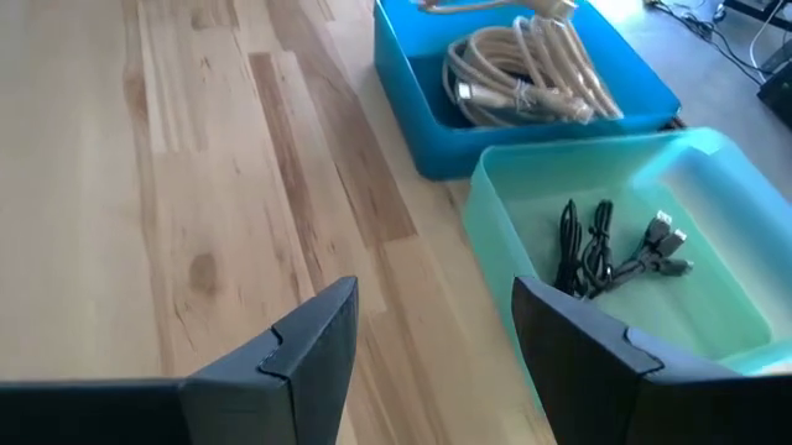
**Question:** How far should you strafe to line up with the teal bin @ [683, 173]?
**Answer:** right: 25.9 cm

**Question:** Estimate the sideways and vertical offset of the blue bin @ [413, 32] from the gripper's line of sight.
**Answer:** left: 0.0 cm; up: 9.5 cm

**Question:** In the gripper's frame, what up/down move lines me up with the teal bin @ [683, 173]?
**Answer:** down: 3.2 cm

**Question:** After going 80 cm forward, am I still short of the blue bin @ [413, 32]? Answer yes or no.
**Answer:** no

